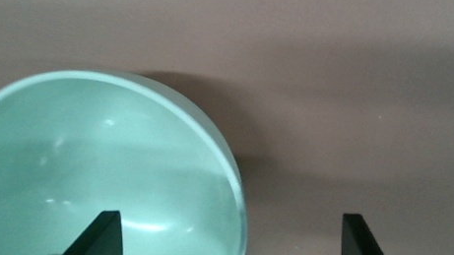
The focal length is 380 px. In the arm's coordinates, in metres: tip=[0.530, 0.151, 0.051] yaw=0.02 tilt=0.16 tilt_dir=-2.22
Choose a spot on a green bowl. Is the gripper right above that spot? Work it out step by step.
Green bowl: at (66, 146)
Spot straight below the gripper: (235, 220)
Gap right in the image ≈ -0.096 m
Gap up in the image ≈ 0.017 m
Image right, in the arm's axes = (cos(yaw), sin(yaw)) = (cos(0.02), sin(0.02)) = (1.000, 0.020)
Image up, in the arm's axes = (-sin(yaw), cos(yaw)) = (-0.020, 1.000)
Move = gap right × image right + gap up × image up = -0.096 × (1.000, 0.020) + 0.017 × (-0.020, 1.000) = (-0.096, 0.015) m
Goal = tip + move = (0.530, 0.151) + (-0.096, 0.015) = (0.434, 0.166) m
Length of the move = √((-0.096)² + 0.015²) = 0.097 m
Lined up (within 0.02 m)? 0.097 ≥ 0.02, so no
